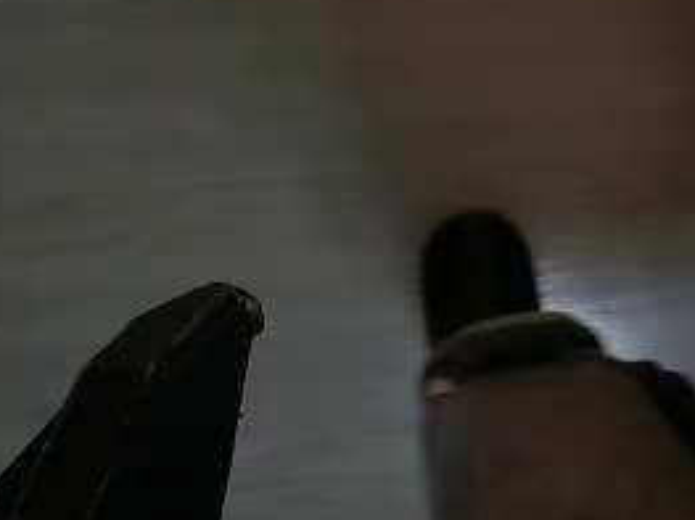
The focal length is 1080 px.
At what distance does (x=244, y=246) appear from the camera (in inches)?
25.97

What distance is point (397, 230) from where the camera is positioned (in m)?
0.644

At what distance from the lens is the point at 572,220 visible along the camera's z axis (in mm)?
629

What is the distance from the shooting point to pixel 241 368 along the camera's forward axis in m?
0.108

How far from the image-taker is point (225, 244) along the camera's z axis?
2.170 ft

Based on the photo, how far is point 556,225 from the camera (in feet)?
2.069

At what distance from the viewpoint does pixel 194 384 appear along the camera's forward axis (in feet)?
0.307
